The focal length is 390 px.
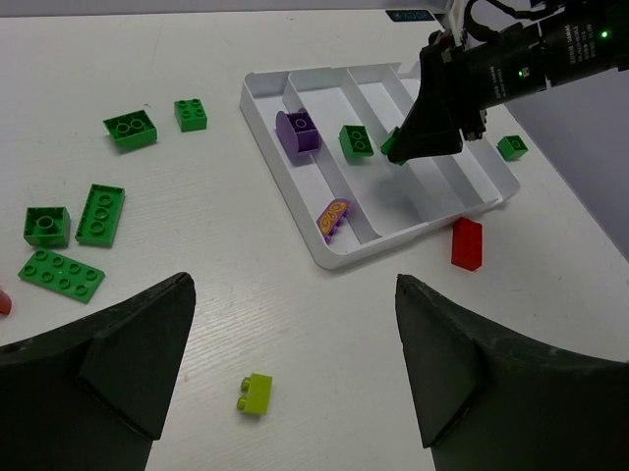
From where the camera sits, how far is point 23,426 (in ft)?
0.20

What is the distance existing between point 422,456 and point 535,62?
37.2 cm

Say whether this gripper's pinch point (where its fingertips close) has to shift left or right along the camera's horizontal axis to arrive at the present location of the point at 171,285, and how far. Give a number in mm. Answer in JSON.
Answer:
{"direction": "left", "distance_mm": 40}

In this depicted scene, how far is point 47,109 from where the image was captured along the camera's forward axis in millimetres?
434

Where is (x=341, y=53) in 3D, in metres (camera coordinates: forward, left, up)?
(0.625, -0.056, 0.303)

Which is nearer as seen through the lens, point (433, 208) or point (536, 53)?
point (536, 53)

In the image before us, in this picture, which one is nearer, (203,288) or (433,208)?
(203,288)

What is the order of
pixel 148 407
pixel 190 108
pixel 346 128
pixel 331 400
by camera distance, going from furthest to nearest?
pixel 346 128
pixel 190 108
pixel 331 400
pixel 148 407

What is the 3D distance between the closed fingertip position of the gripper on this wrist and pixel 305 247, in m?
0.30

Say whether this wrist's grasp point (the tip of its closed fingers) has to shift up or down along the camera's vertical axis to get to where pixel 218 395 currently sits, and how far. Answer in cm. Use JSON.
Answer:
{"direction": "down", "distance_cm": 12.7}

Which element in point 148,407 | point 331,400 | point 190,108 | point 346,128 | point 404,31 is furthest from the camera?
point 404,31

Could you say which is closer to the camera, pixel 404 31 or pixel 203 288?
pixel 203 288

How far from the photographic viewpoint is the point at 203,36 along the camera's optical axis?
0.56m

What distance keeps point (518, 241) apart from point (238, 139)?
16.18 inches

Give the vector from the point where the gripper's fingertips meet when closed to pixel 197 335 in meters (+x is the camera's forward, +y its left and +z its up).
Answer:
(0.221, 0.100, -0.076)

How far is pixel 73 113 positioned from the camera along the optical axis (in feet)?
1.45

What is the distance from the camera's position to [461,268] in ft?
1.62

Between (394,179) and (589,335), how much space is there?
32.7 cm

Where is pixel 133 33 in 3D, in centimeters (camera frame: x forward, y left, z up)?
(52.0, 23.7, 28.0)

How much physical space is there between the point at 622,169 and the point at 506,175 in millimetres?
220

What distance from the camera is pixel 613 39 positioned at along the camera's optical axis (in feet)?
0.93

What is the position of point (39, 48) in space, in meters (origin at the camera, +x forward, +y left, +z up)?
(0.469, 0.328, 0.235)

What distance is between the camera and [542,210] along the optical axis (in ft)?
1.92

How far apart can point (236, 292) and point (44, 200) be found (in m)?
0.21

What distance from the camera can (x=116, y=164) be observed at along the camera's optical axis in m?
0.43

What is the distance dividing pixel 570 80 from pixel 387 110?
0.970 ft

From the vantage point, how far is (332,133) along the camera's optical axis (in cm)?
53.3
